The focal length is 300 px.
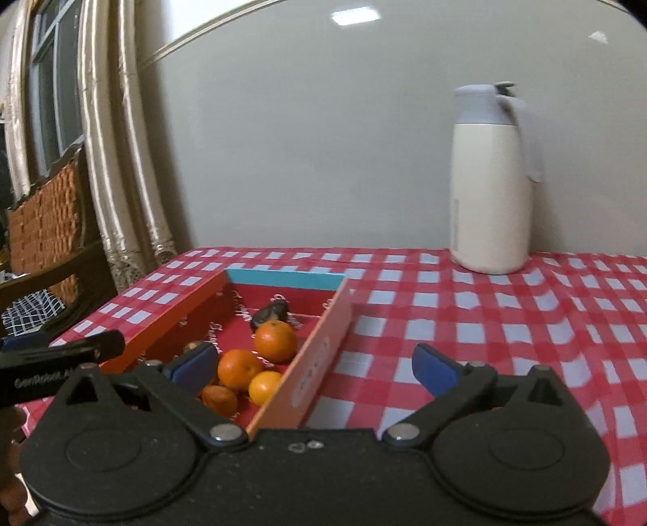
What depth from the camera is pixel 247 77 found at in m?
0.52

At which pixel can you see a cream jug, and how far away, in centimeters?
(489, 182), 33.2 centimeters

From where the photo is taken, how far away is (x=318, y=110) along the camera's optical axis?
50.4cm

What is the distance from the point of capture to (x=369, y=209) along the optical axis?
0.55 metres

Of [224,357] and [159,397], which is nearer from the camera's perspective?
[159,397]

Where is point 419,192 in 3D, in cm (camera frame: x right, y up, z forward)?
(18.5, 14.7, 50.2)

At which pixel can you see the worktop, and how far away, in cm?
(505, 324), 28.0 cm

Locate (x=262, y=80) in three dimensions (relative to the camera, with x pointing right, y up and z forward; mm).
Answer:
(-108, 393, 512)

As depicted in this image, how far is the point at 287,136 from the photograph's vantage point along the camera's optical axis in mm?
547

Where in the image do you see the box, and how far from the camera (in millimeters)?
[323, 344], 253 millimeters

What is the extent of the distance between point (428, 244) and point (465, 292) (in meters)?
0.20

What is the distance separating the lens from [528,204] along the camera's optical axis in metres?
0.34

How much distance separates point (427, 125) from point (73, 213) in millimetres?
962

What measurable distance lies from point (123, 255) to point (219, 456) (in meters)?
0.77

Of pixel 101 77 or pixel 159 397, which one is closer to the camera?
pixel 159 397

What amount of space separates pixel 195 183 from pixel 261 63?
33.2 cm

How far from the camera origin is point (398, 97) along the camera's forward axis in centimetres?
44.2

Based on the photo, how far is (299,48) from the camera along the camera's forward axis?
458mm

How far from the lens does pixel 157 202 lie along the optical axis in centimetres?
67.3
